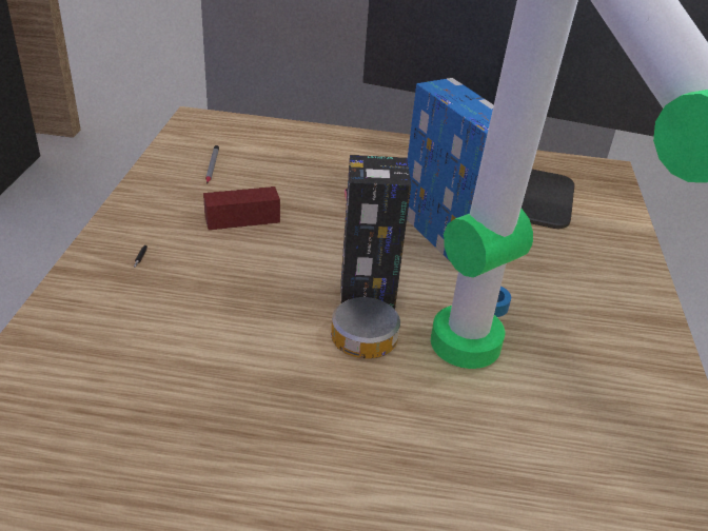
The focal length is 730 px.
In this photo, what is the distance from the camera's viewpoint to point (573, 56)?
1072 millimetres

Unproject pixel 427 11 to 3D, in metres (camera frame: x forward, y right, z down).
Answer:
(1.097, 0.111, -0.384)

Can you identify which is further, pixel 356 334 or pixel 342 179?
pixel 342 179

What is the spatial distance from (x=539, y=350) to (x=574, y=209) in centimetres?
37.1

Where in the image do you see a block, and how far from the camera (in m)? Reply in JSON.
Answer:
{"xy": [241, 208], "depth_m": 1.080}

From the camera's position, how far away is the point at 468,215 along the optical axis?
0.80 meters

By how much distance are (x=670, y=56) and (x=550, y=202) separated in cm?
65.2

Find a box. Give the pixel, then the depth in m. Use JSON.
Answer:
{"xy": [374, 227], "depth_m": 0.877}

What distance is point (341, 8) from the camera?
1.46m

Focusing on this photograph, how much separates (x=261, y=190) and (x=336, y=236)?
13.5cm

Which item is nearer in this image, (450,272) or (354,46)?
(450,272)

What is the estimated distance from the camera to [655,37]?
55.7 cm

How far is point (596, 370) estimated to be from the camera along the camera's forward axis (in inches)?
35.43

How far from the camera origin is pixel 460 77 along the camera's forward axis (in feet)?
3.74

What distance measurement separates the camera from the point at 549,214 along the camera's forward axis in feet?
3.83

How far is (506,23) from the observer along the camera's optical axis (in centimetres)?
107.4

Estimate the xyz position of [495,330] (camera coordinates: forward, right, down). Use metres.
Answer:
(0.895, 0.175, 0.080)

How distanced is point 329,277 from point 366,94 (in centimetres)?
67.1

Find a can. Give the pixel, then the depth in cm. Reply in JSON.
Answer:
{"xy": [365, 328], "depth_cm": 88.2}

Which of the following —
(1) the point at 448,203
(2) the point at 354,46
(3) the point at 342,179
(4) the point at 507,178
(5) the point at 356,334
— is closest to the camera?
(4) the point at 507,178
